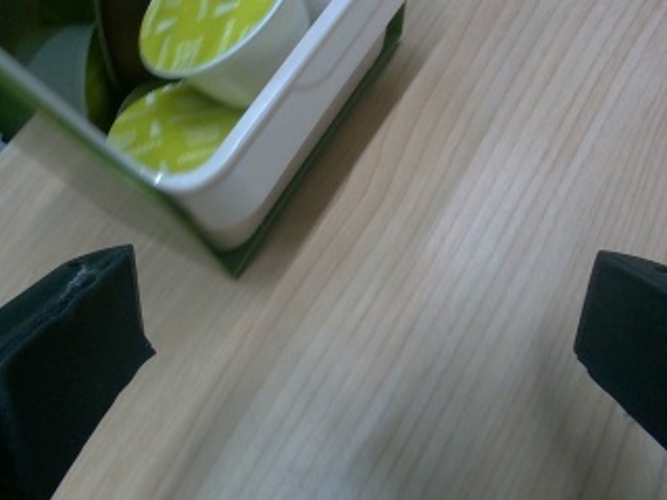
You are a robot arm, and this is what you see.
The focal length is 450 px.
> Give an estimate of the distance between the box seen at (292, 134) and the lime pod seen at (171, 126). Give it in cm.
It comes to 4.2 cm.
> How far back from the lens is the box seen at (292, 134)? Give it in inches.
5.1 in, roughly.
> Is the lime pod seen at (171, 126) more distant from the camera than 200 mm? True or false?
False
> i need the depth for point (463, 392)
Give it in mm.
That's 122 mm.
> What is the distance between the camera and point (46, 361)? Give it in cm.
About 6.1 cm from the camera.
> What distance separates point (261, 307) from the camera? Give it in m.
0.166 m or so.
